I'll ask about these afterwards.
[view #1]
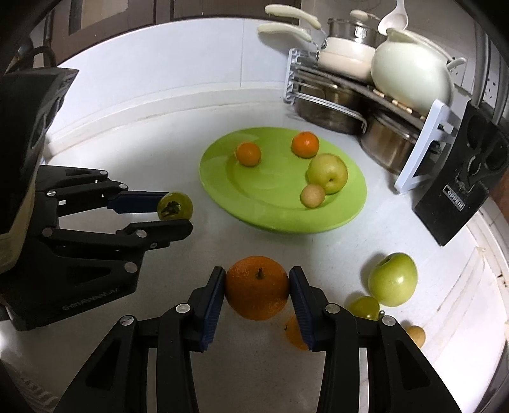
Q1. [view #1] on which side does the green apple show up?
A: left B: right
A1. B

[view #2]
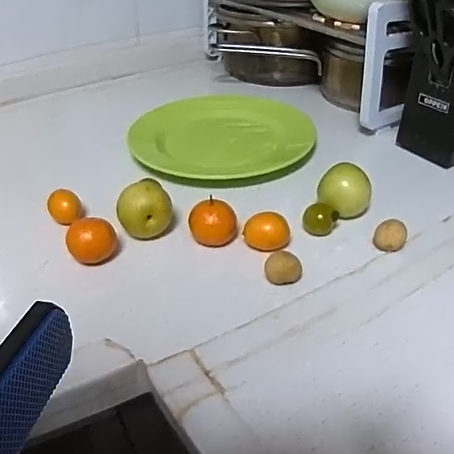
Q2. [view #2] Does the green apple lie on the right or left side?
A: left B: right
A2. A

